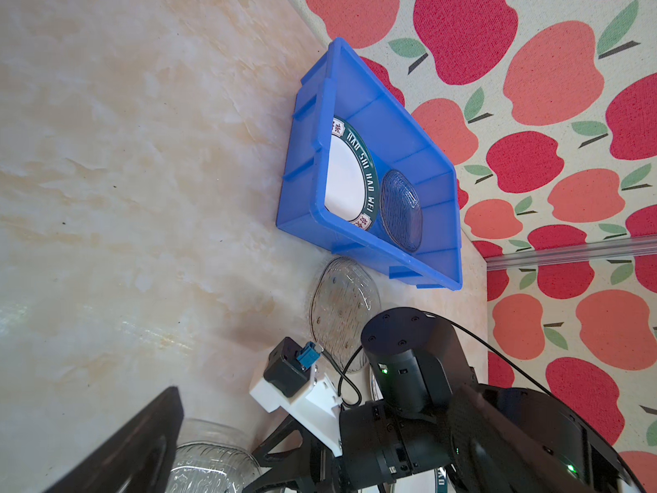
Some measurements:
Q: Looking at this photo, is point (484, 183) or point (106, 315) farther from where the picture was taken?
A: Farther: point (484, 183)
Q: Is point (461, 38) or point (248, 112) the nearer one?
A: Point (248, 112) is nearer.
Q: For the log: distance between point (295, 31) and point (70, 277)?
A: I get 0.447 meters.
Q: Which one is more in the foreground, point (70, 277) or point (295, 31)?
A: It's point (70, 277).
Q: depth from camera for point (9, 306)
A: Maybe 0.184 meters.
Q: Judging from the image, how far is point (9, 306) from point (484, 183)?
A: ~0.851 meters
